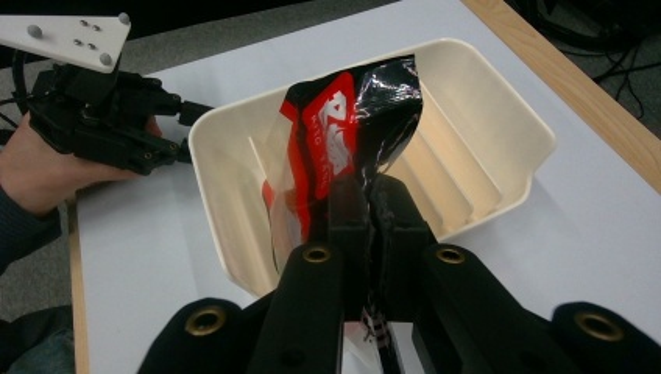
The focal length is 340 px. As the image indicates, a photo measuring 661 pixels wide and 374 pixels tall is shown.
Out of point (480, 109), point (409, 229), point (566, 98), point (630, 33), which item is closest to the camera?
point (409, 229)

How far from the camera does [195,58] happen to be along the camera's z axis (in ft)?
3.923

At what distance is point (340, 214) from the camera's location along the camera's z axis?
0.084 metres

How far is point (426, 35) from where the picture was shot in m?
0.417

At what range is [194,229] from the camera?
0.987ft

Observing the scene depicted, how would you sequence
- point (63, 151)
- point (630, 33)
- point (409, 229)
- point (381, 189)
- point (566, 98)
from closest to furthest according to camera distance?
1. point (409, 229)
2. point (381, 189)
3. point (63, 151)
4. point (566, 98)
5. point (630, 33)

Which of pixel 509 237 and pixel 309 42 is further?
pixel 309 42

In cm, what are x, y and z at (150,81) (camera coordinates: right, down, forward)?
(-15.6, -9.1, 29.4)

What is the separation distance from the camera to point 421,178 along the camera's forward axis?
27.4 cm

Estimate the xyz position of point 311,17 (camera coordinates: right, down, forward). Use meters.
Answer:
(-0.072, -0.647, 1.295)

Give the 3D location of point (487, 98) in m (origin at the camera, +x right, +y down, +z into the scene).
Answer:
(0.127, -0.071, 0.274)

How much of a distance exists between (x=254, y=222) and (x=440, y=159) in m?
0.163

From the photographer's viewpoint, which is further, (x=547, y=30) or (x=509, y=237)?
(x=547, y=30)

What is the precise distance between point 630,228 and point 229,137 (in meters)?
0.352

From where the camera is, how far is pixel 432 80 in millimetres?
305

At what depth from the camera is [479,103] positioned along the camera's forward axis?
0.283 m

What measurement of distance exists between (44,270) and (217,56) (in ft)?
3.046

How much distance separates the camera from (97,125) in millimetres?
245

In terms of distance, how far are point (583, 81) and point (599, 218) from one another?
0.195 m

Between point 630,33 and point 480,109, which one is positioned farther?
point 630,33

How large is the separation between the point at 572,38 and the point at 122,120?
1542 millimetres

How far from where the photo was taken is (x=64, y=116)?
234mm

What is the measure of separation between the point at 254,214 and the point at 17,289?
1.023 metres
